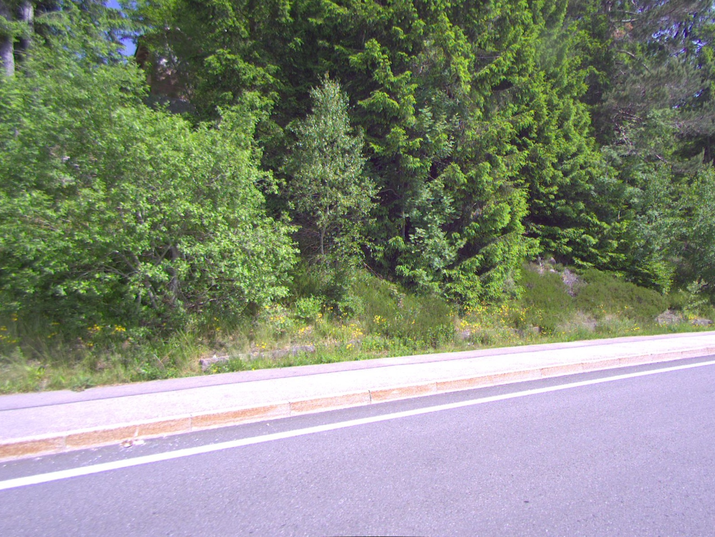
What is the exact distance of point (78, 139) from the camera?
727 centimetres

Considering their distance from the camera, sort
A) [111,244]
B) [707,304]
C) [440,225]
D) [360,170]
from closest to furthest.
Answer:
[111,244], [360,170], [440,225], [707,304]

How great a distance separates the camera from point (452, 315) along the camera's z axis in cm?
1133

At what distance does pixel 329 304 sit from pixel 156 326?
368 centimetres

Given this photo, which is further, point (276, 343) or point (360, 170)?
point (360, 170)

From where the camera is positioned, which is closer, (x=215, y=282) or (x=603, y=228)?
(x=215, y=282)

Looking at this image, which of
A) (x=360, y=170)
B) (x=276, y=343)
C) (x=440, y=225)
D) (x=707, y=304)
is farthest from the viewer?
(x=707, y=304)

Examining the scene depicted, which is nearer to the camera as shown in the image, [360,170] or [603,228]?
[360,170]

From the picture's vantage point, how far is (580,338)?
10.5 meters

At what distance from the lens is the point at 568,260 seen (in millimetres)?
17064

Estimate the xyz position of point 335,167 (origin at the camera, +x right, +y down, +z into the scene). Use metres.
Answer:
(-0.49, -2.18, 9.96)

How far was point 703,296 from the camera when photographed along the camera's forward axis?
16.4 meters

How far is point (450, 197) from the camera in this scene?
38.7 ft

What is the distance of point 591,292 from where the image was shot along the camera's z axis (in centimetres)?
1414

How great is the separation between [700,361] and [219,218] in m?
9.13

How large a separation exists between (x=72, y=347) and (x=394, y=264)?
7167 mm

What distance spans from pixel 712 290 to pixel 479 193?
12.5 meters

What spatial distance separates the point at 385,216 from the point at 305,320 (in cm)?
409

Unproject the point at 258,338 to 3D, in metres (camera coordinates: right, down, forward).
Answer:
(-1.79, 1.23, 8.13)

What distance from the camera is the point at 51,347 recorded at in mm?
6862

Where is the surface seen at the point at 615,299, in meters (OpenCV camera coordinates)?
(8.75, 0.99, 14.52)

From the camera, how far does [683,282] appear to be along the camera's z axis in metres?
16.6

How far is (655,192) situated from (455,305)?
10808 mm
